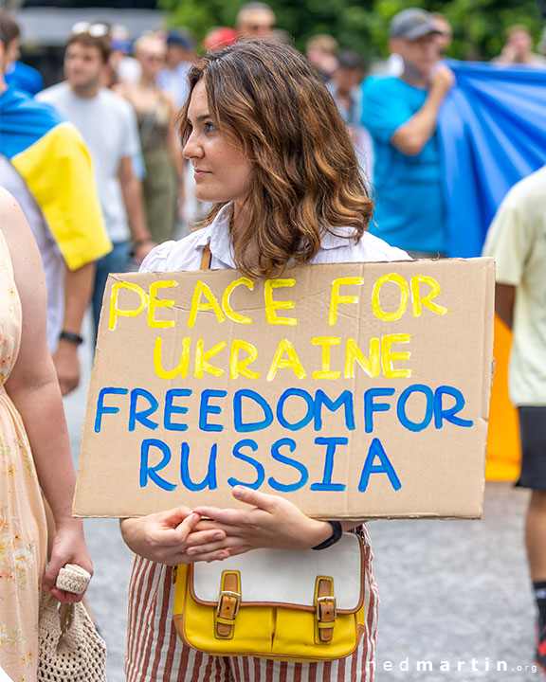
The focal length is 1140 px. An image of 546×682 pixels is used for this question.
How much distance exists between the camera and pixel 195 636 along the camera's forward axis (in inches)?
79.8

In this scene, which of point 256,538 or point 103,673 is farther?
point 103,673

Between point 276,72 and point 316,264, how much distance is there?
0.36 meters

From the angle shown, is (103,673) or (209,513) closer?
(209,513)

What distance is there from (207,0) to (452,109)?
23894 mm

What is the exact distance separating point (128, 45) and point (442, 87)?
9858mm

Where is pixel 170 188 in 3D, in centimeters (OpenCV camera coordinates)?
(-87, -130, 970)

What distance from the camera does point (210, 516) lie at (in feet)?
6.37

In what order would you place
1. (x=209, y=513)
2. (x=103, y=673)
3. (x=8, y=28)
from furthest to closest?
(x=8, y=28) > (x=103, y=673) > (x=209, y=513)

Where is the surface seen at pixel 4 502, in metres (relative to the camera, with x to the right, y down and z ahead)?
(-0.49, 0.30, 2.09)

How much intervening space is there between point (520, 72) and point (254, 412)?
12.9 ft

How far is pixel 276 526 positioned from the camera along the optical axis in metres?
1.92

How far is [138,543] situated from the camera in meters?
1.97

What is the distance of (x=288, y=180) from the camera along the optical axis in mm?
2092

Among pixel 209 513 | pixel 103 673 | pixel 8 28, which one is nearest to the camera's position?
pixel 209 513

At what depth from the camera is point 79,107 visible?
20.0ft

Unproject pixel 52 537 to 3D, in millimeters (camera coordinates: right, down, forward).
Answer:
(-454, 405, 2355)

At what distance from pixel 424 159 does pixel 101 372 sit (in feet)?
12.3

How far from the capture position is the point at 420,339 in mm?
2010

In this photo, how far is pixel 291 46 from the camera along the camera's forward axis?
219 cm

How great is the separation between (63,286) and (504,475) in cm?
258

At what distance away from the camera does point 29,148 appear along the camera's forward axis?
349cm
